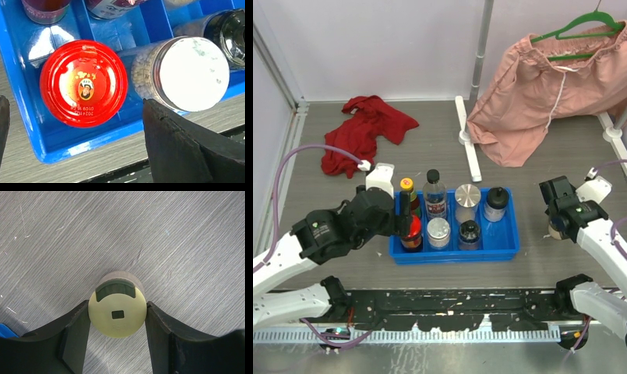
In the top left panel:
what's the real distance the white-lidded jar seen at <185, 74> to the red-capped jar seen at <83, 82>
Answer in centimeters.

7.5

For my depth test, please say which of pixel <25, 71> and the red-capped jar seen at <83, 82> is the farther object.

pixel <25, 71>

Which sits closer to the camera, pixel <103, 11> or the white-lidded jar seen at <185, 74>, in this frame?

white-lidded jar seen at <185, 74>

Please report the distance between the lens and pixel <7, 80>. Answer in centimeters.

32.2

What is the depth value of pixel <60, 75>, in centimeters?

20.2

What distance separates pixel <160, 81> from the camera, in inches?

8.4

